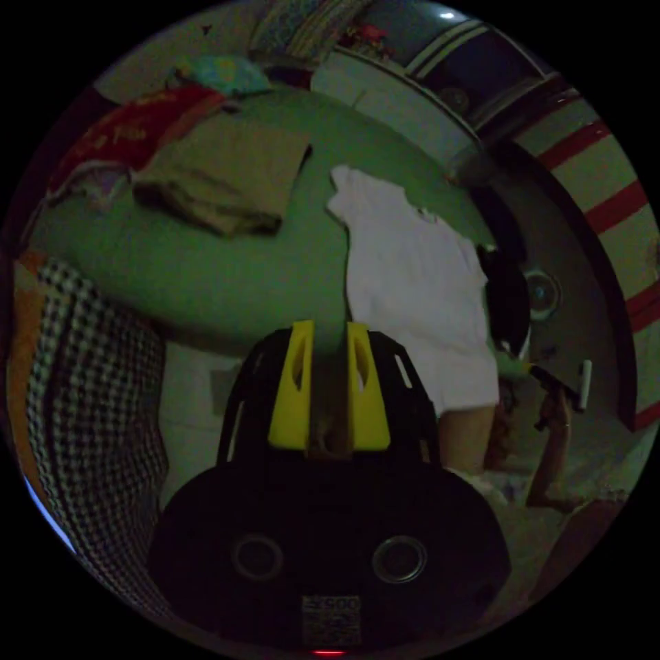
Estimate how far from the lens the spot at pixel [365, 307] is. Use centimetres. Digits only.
45.0

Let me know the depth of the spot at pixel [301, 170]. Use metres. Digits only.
0.498

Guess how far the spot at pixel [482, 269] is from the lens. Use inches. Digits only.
35.3

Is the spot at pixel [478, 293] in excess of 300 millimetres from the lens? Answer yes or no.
yes

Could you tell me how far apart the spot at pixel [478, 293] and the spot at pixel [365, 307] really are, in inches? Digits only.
29.1

